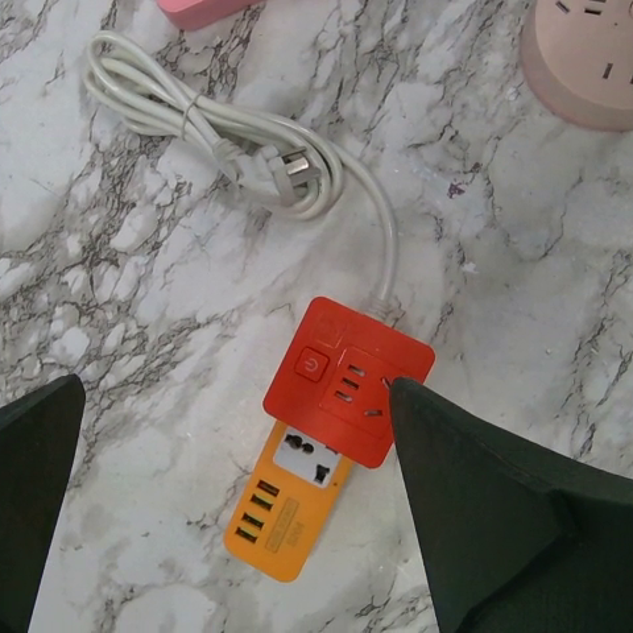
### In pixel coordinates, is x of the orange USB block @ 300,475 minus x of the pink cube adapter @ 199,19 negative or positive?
positive

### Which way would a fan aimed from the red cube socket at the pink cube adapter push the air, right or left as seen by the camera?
left

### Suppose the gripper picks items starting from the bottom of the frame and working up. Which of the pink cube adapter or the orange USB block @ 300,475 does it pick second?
the pink cube adapter

